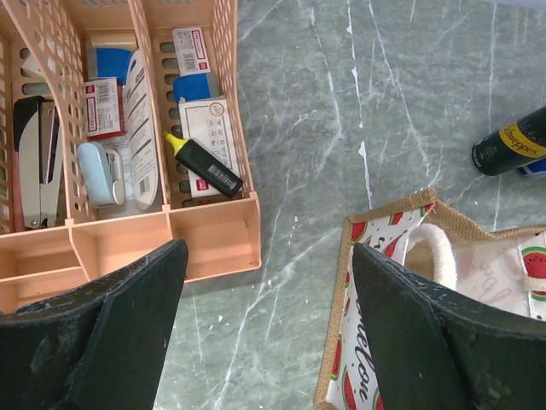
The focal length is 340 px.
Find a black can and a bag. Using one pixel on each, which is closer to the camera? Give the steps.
Black can: at (516, 145), depth ≈ 40.5 cm
Bag: at (496, 268), depth ≈ 31.2 cm
Depths: 31.2 < 40.5
Closer to the camera: bag
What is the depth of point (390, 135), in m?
0.465
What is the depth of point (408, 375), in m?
0.088
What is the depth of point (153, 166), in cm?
31.9
